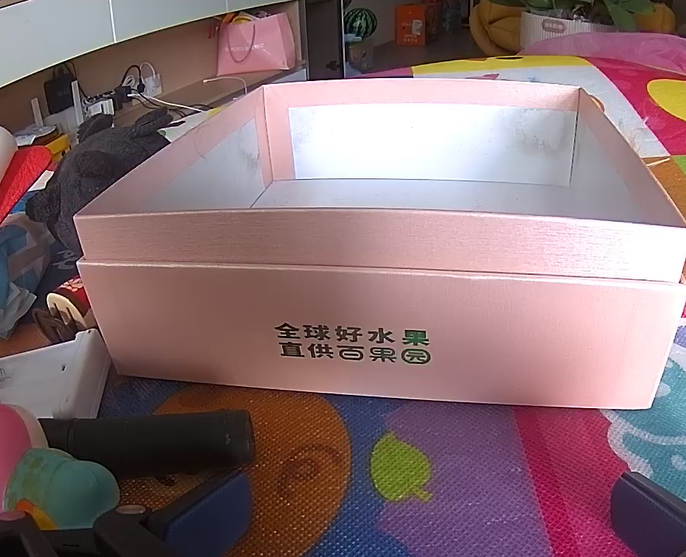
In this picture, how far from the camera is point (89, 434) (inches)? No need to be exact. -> around 6 inches
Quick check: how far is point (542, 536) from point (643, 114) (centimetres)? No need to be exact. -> around 44 centimetres
